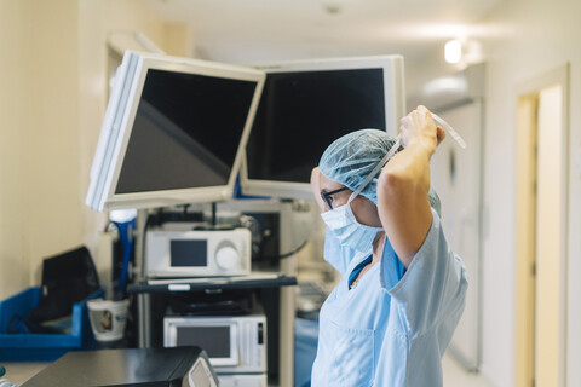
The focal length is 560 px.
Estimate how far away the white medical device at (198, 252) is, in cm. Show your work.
Opposite edges: (145, 254), (251, 251)
Real size ≈ 34.3 cm
Size in pixels = √((251 - 145)² + (254 - 251)²) = 106 px
Depth = focal length × real size / size in pixels = 560 × 34.3 / 106 = 181.2 cm
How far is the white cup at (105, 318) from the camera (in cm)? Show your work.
Opposite edges: (106, 299), (106, 342)
Real size ≈ 14.7 cm
Size in pixels = 342 - 299 = 43 px
Depth = focal length × real size / size in pixels = 560 × 14.7 / 43 = 191.4 cm
